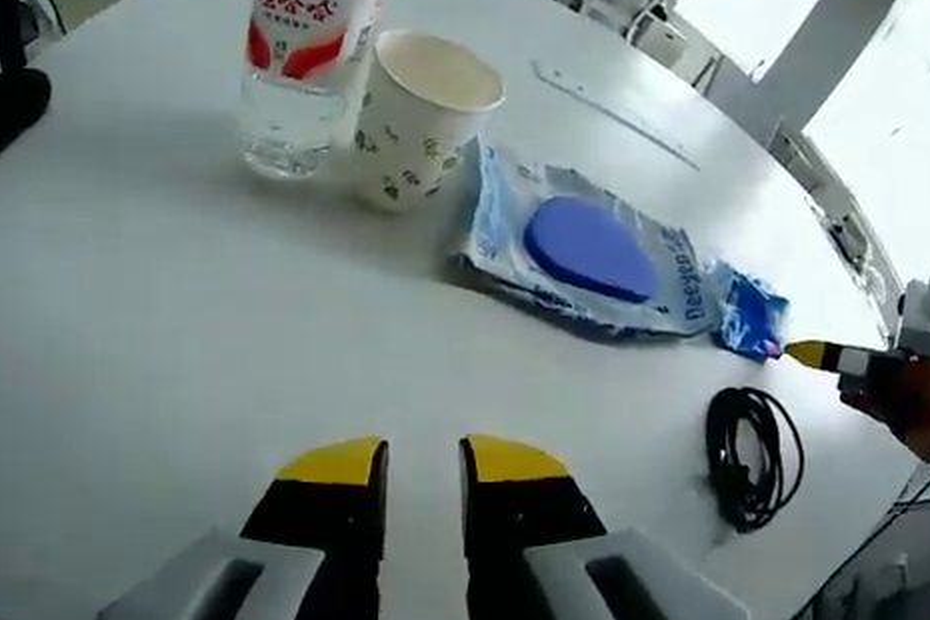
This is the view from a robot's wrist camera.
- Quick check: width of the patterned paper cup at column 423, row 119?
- Somewhere near 5.5 centimetres.
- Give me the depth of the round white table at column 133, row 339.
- Estimated at 13.6 centimetres.
